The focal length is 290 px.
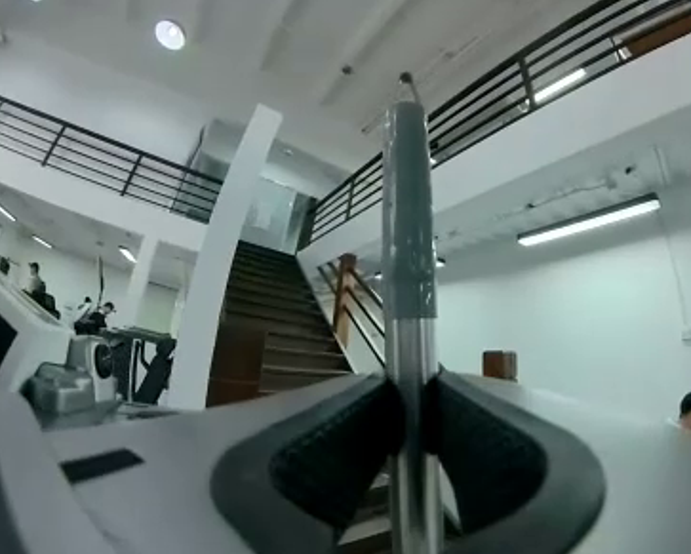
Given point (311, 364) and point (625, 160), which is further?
point (311, 364)

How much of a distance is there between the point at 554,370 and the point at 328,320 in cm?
256.5

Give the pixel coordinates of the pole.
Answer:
[404,252]

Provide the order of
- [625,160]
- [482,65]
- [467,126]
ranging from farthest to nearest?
[482,65] → [467,126] → [625,160]

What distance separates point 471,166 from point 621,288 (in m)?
1.72

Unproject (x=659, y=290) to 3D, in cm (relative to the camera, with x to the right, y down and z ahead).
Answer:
(244.3, 22.0, 146.5)

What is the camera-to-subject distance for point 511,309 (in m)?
2.80

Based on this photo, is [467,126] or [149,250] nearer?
[467,126]

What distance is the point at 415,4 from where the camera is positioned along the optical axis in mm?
3233

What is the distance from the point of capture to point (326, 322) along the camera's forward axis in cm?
358.1

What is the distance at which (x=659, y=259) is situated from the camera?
1.47 meters

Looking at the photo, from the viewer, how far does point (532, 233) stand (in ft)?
6.88

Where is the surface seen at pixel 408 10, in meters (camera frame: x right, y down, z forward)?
(0.789, -4.235, 3.359)

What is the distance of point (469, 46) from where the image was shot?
12.026 feet

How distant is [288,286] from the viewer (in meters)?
4.15

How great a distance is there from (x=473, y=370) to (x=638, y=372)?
1799 millimetres

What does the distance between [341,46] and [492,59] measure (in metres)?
2.80

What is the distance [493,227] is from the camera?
273.9cm
